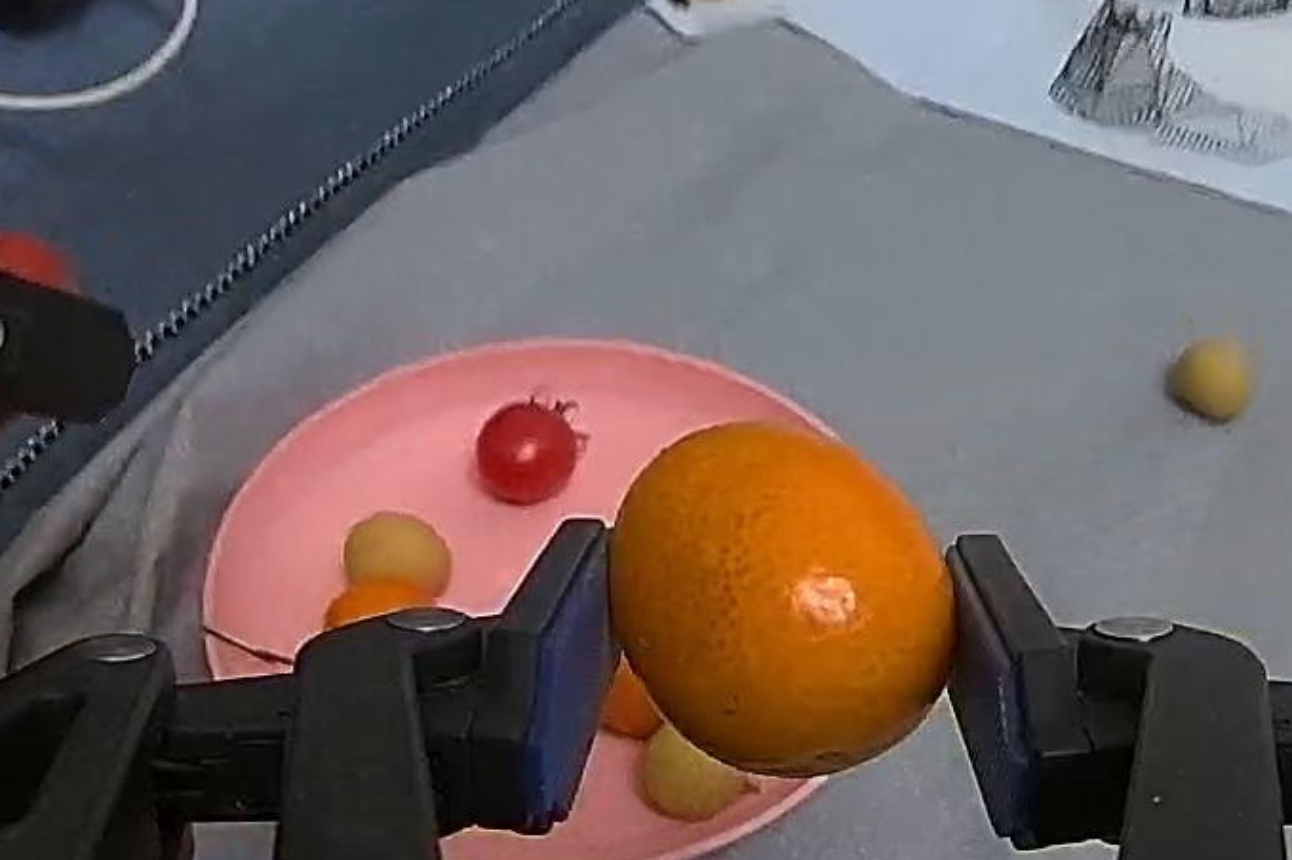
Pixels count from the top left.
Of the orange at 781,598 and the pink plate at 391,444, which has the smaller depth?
the orange
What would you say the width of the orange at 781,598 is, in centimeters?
3 centimeters
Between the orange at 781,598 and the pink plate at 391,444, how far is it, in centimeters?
34 centimeters
